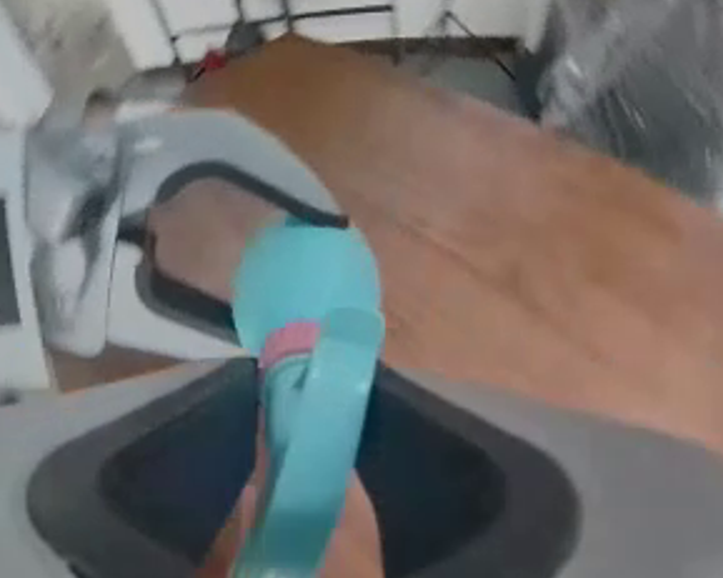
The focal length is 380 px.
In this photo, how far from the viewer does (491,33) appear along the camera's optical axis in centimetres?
139.6

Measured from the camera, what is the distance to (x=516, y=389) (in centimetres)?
28.6

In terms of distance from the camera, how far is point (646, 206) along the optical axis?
1.105 ft

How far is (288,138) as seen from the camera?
453 mm

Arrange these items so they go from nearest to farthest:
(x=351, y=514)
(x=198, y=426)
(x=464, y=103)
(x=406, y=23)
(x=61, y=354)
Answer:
(x=198, y=426) → (x=351, y=514) → (x=61, y=354) → (x=464, y=103) → (x=406, y=23)

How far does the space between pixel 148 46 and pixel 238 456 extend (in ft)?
8.251

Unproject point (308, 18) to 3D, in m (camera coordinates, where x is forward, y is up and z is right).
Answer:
(1.364, 1.176, -0.211)

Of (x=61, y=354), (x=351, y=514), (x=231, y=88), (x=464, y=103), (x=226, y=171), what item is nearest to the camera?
(x=226, y=171)

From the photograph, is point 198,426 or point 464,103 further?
point 464,103

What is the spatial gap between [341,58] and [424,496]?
0.611 metres

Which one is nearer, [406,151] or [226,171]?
[226,171]

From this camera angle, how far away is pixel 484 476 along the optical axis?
71mm

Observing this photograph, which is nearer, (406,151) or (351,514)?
(351,514)

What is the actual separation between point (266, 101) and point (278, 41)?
216 millimetres

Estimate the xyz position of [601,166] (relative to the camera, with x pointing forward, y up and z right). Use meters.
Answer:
(0.368, 0.116, 0.264)

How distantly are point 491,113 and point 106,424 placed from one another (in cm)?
48.2

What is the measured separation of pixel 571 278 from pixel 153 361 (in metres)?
0.381

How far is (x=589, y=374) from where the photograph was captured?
0.919 feet

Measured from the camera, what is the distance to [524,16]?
1303 millimetres

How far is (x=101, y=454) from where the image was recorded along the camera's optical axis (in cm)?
5.6

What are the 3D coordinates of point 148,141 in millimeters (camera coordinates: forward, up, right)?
(129, 56, -86)

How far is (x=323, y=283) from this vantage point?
6.17 inches

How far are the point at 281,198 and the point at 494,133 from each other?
13.42 inches
